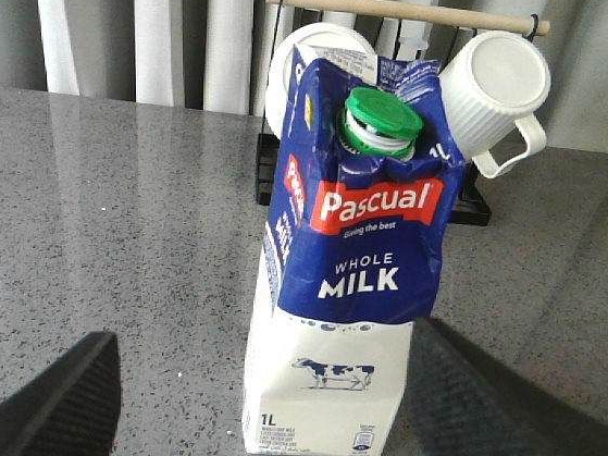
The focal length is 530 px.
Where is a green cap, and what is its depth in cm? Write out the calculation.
Location: (380, 110)
Opposite edges: (350, 93), (419, 132)
Size in pixels = √((419 - 350)² + (132 - 93)²) = 79 px
Actual size ≈ 2.9 cm
Depth = focal length × actual size / size in pixels = 530 × 2.9 / 79 = 19.5 cm
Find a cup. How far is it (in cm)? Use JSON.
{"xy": [496, 83], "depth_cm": 41.8}
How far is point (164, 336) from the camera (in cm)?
35.3
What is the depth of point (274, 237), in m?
0.265
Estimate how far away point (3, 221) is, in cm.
43.5
